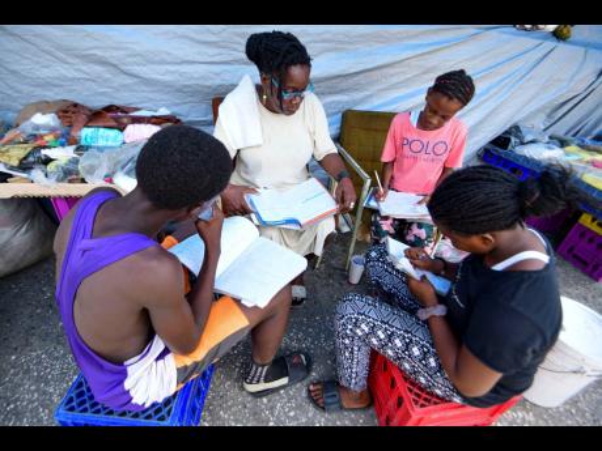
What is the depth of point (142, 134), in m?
2.094
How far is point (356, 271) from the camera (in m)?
2.342
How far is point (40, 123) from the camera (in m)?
2.104
